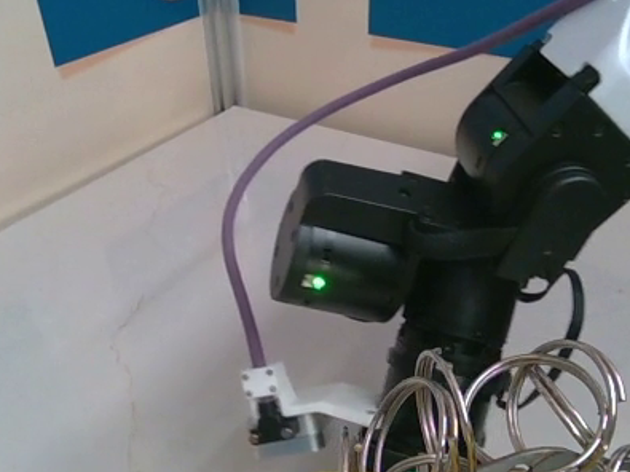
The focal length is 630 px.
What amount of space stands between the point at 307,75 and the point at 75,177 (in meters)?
0.342

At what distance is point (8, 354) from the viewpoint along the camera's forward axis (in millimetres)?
517

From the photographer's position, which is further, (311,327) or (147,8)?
(147,8)

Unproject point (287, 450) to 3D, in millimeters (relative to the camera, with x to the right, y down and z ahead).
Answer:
(-14, 114, 327)

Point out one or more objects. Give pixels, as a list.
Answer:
- keyring (515, 399)

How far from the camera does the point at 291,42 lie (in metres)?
0.893

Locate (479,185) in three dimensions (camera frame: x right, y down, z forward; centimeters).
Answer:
(7.2, -2.2, 27.4)

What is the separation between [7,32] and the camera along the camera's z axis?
67.8 cm

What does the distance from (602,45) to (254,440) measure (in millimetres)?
247

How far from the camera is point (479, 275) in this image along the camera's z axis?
0.936 ft

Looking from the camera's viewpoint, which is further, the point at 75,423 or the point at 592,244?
the point at 592,244

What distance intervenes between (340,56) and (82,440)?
1.977 ft

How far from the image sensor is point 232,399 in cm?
46.9

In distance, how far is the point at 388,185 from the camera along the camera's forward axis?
29.0 cm

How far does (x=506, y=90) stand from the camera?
276 millimetres

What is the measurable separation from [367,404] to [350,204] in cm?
11.4

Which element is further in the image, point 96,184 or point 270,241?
point 96,184

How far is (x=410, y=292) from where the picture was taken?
0.979 ft
